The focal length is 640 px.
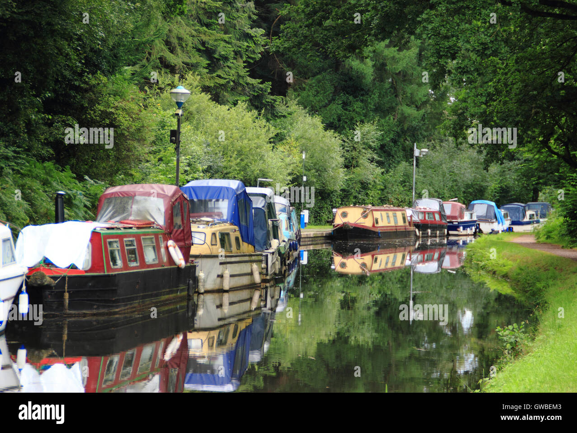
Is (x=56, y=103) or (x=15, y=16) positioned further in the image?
(x=56, y=103)

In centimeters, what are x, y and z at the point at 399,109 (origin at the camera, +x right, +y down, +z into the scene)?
(1053, -1012, 6050)

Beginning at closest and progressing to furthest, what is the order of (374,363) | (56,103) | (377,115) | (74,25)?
(374,363)
(74,25)
(56,103)
(377,115)

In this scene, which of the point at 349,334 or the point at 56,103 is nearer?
the point at 349,334

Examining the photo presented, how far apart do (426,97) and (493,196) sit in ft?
39.2

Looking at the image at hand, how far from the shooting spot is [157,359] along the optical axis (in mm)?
10849

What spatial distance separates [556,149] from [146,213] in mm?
15818

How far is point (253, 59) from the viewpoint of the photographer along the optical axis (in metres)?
52.8

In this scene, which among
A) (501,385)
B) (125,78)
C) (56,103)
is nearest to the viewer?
(501,385)

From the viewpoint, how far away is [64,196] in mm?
17703

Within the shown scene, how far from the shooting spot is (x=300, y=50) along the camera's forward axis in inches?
664

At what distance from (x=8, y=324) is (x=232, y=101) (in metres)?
32.4

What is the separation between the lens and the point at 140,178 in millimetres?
23779

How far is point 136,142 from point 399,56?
3962 cm

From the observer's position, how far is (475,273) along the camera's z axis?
25.0 metres

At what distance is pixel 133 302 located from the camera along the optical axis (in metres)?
13.9

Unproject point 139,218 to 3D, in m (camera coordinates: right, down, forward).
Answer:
(-3.68, 0.06, 15.75)

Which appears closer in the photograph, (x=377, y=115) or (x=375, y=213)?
(x=375, y=213)

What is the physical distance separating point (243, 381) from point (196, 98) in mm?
26849

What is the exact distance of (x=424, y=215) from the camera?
48.3 metres

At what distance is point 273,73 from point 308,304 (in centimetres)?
4024

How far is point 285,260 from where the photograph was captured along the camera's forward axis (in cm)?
2558

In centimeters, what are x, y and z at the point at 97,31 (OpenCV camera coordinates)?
(-566, -549, 1890)
